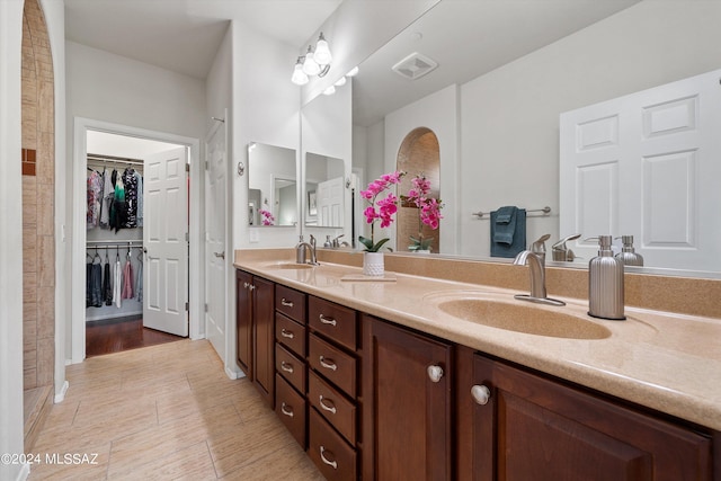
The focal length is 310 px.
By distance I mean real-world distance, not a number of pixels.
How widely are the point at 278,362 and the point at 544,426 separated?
1.31 m

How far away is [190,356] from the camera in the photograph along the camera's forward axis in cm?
268

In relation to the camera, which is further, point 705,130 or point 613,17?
point 613,17

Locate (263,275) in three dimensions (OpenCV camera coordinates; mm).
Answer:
(-550, 197, 1748)

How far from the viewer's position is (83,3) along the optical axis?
7.07 ft

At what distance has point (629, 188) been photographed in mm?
923

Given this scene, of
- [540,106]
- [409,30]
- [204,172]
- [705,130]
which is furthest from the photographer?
[204,172]

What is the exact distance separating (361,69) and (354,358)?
1.77m

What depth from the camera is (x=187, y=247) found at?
3.14 metres

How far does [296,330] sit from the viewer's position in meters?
1.40

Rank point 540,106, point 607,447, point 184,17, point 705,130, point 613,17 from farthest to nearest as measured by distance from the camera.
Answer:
point 184,17, point 540,106, point 613,17, point 705,130, point 607,447

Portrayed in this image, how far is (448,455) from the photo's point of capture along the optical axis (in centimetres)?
71

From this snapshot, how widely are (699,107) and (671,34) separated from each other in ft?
0.73

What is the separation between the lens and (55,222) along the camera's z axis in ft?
6.34

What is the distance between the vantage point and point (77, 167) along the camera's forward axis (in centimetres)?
254

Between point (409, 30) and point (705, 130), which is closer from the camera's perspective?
point (705, 130)

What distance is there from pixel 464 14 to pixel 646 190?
107 cm

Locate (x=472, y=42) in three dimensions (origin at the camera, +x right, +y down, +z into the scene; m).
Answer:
(0.49, -0.87, 1.36)

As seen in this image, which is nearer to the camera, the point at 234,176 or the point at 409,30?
the point at 409,30

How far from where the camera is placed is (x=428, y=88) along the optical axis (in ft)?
5.07

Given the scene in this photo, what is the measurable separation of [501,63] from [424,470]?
1439 millimetres

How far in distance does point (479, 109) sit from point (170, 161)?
10.4ft

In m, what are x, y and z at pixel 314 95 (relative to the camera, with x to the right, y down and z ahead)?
(-0.37, -1.17, 2.48)
